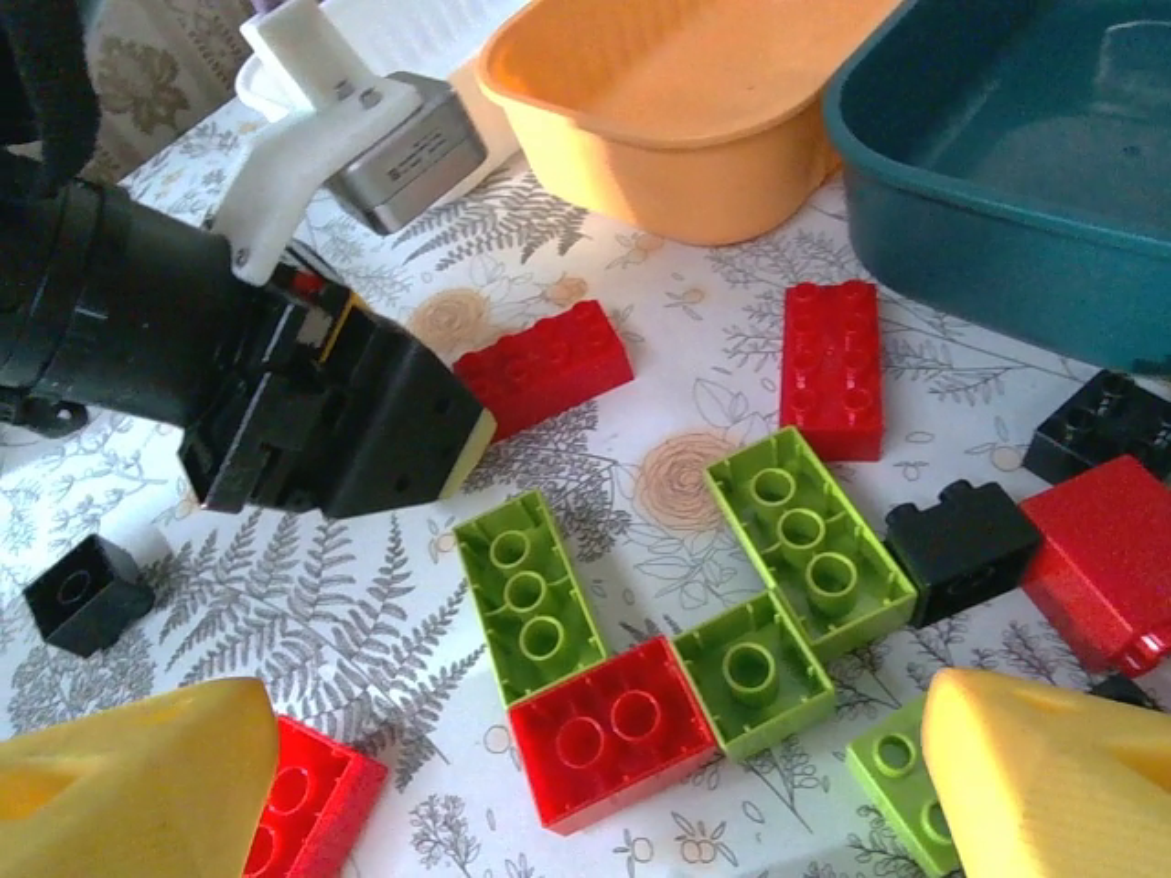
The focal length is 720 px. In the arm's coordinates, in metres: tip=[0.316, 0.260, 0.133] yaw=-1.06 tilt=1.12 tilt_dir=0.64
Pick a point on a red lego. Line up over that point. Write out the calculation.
Red lego: at (612, 736)
Where the gripper would land: (710, 848)
Offset right in the image ≈ -0.021 m
Offset up in the image ≈ 0.024 m
Image right, in the arm's axes = (cos(yaw), sin(yaw)) = (cos(-1.06), sin(-1.06)) = (0.489, -0.872)
Image up, in the arm's axes = (-sin(yaw), cos(yaw)) = (0.872, 0.489)
Move = offset right × image right + offset up × image up = -0.021 × (0.489, -0.872) + 0.024 × (0.872, 0.489) = (0.011, 0.030) m
Target = tip + move = (0.316, 0.260) + (0.011, 0.030) = (0.327, 0.290) m
Length of the move = √(0.011² + 0.030²) = 0.032 m
Lined up already (within 0.02 m)? 0.032 ≥ 0.02, so no
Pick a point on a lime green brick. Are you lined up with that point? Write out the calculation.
Lime green brick: at (818, 556)
Where the gripper would land: (710, 848)
Offset right in the image ≈ 0.040 m
Offset up in the image ≈ 0.066 m
Image right, in the arm's axes = (cos(yaw), sin(yaw)) = (cos(-1.06), sin(-1.06)) = (0.489, -0.872)
Image up, in the arm's axes = (-sin(yaw), cos(yaw)) = (0.872, 0.489)
Move = offset right × image right + offset up × image up = 0.040 × (0.489, -0.872) + 0.066 × (0.872, 0.489) = (0.077, -0.003) m
Target = tip + move = (0.316, 0.260) + (0.077, -0.003) = (0.393, 0.257) m
Length of the move = √(0.077² + (-0.003)²) = 0.077 m
Lined up (within 0.02 m)? 0.077 ≥ 0.02, so no
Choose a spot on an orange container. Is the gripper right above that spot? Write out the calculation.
Orange container: at (665, 114)
Where the gripper would land: (710, 848)
Offset right in the image ≈ 0.016 m, ignoring height (the point only appears left of the landing spot because of the viewpoint)
Offset up in the image ≈ 0.330 m
Image right, in the arm's axes = (cos(yaw), sin(yaw)) = (cos(-1.06), sin(-1.06)) = (0.489, -0.872)
Image up, in the arm's axes = (-sin(yaw), cos(yaw)) = (0.872, 0.489)
Move = offset right × image right + offset up × image up = 0.016 × (0.489, -0.872) + 0.330 × (0.872, 0.489) = (0.296, 0.147) m
Target = tip + move = (0.316, 0.260) + (0.296, 0.147) = (0.612, 0.407) m
Length of the move = √(0.296² + 0.147²) = 0.330 m
Lined up (within 0.02 m)? 0.330 ≥ 0.02, so no
